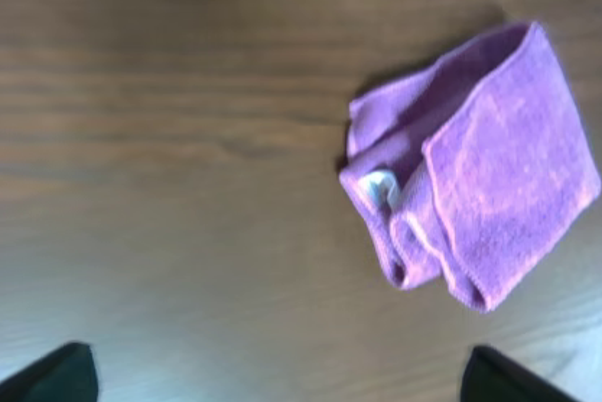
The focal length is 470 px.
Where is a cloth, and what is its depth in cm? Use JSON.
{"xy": [477, 165], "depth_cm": 26.4}
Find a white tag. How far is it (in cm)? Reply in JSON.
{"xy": [383, 190], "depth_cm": 26.8}
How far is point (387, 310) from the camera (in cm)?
29.3
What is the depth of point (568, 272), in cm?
34.5
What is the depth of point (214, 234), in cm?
25.6
